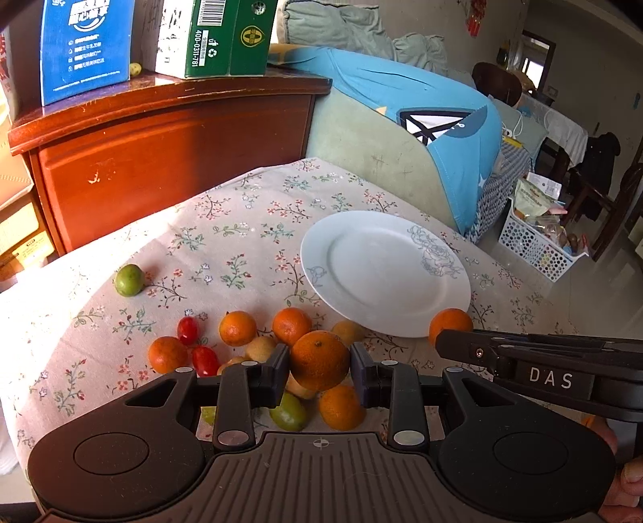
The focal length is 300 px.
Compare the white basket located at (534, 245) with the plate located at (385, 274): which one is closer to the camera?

plate

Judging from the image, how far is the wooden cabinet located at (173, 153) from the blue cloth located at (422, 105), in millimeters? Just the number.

357

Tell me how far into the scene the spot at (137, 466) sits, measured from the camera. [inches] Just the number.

1.7

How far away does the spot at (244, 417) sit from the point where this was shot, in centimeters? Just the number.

7.0

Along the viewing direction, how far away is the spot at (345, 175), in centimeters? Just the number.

49.2

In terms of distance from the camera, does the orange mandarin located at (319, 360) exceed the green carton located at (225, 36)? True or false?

false

